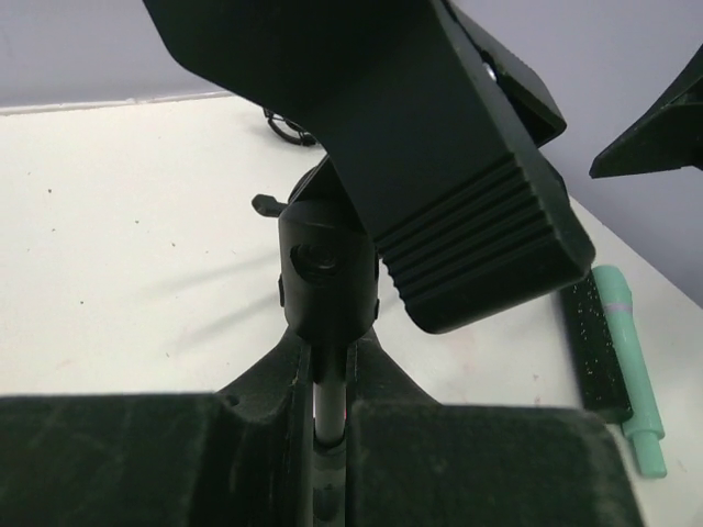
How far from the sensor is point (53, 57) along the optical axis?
0.47 m

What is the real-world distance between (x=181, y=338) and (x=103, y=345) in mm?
57

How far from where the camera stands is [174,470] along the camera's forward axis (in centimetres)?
3.5

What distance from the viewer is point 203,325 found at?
0.37 m

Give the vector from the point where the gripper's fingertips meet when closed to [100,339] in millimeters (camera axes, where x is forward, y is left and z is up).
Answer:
(187, 194, -37)

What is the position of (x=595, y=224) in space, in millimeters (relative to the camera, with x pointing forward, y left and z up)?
(640, -362, 66)

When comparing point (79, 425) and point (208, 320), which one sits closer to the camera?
point (79, 425)

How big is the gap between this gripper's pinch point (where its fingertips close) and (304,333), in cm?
4.1

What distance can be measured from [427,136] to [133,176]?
1.544 feet

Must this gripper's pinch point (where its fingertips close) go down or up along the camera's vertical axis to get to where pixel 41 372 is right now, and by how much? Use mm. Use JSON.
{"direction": "down", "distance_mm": 57}

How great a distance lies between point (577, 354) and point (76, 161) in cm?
55.9

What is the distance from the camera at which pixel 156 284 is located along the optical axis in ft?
1.25

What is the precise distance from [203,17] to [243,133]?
522 millimetres

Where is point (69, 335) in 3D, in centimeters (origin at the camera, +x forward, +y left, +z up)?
(33.2, 22.2, -5.2)

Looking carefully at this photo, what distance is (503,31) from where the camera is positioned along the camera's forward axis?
0.71 metres

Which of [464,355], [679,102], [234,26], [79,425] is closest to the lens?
[79,425]

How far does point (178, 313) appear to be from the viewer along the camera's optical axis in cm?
36.8

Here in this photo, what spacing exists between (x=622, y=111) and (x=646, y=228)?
17.6cm

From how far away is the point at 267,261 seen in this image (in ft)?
1.41

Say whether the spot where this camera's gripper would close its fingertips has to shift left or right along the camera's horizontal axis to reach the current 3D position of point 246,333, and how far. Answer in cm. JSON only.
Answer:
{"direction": "left", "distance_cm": 8.7}

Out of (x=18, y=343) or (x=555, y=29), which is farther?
(x=555, y=29)

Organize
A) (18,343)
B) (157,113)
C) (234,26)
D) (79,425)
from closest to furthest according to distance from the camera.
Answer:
(79,425) → (234,26) → (18,343) → (157,113)

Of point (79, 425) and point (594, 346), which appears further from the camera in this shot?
point (594, 346)

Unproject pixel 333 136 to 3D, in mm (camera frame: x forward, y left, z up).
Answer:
(71, 3, 22)

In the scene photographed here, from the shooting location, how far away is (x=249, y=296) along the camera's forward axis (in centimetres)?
39.8

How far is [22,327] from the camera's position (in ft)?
1.07

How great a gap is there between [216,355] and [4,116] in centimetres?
37.1
